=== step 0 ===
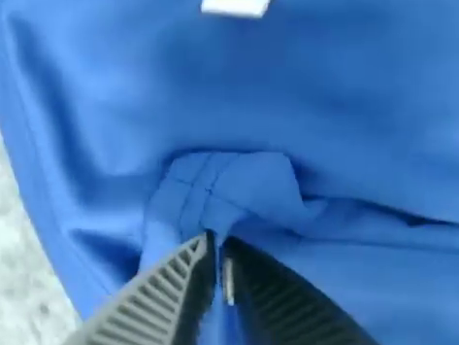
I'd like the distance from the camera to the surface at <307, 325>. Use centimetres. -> The distance from the camera to the surface at <307, 325> is 9.3 cm.
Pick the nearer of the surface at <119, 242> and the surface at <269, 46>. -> Between the surface at <119, 242> and the surface at <269, 46>, the one closer to the camera is the surface at <269, 46>.
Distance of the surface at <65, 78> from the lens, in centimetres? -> Along the camera's viewing axis, the surface at <65, 78> is 11.8 cm out.
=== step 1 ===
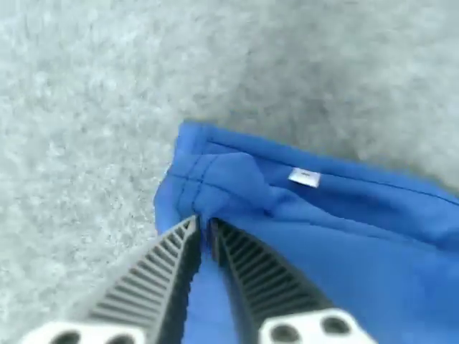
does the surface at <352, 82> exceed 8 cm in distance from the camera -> Yes
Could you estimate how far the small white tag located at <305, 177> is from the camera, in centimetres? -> The estimated depth of the small white tag located at <305, 177> from the camera is 16.5 cm.
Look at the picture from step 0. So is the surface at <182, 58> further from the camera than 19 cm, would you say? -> No
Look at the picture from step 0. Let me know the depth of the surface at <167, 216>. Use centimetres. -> Looking through the camera, the surface at <167, 216> is about 12.9 cm away.
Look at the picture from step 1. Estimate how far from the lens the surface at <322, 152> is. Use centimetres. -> The estimated depth of the surface at <322, 152> from the camera is 18.5 cm.
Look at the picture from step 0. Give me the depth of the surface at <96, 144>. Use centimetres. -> The camera's distance to the surface at <96, 144> comes out to 12.6 cm.
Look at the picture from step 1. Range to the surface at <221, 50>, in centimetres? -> In camera coordinates, the surface at <221, 50> has a depth of 18.4 cm.
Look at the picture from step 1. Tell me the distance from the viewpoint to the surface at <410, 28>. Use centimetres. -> Looking through the camera, the surface at <410, 28> is about 17.9 cm away.
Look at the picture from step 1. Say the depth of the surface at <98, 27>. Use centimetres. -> Along the camera's viewing axis, the surface at <98, 27> is 18.6 cm out.
